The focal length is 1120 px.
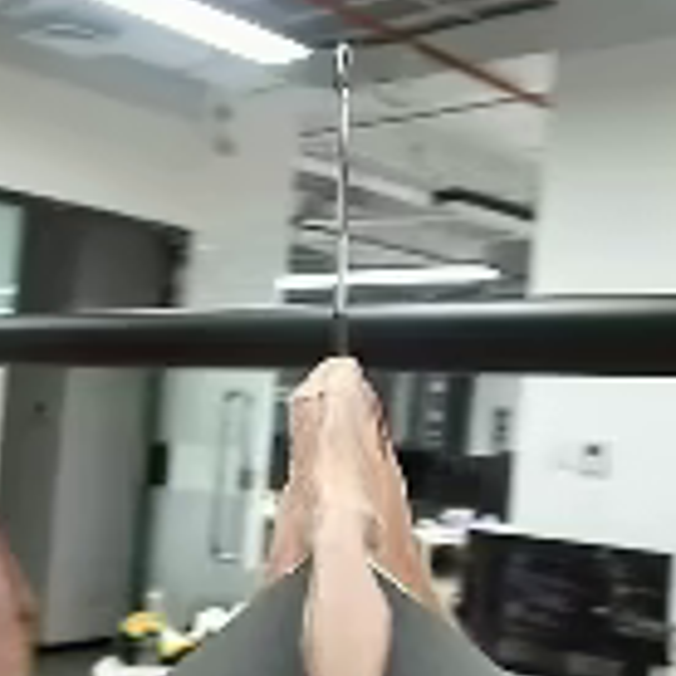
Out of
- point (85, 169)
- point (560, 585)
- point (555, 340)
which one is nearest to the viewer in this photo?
point (555, 340)

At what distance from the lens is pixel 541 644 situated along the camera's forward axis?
3.193 meters

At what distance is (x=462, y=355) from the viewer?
16.26 inches

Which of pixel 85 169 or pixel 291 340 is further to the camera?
pixel 85 169

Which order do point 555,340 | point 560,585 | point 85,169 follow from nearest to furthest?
point 555,340, point 560,585, point 85,169

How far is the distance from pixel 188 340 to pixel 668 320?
24.2 cm

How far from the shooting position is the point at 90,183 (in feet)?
17.856

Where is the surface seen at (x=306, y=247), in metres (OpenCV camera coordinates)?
(-0.166, -0.469, 5.943)

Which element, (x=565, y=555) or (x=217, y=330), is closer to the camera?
(x=217, y=330)

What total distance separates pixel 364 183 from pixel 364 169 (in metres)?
0.069

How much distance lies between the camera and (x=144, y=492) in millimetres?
5885

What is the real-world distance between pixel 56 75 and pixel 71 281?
969 mm

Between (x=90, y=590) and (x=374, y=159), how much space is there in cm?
260.0

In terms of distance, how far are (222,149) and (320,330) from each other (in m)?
5.462

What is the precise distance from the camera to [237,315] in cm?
51.3

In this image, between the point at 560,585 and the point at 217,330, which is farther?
the point at 560,585

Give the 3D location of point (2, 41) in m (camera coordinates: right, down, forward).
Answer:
(-1.492, -1.309, 5.158)

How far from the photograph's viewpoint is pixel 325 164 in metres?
5.977

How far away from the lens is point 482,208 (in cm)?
565.5

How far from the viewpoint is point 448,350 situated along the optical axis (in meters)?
0.416

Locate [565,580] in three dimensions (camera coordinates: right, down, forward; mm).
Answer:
(664, 705, 3222)

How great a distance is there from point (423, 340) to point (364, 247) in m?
5.209

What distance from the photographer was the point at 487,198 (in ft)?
18.576
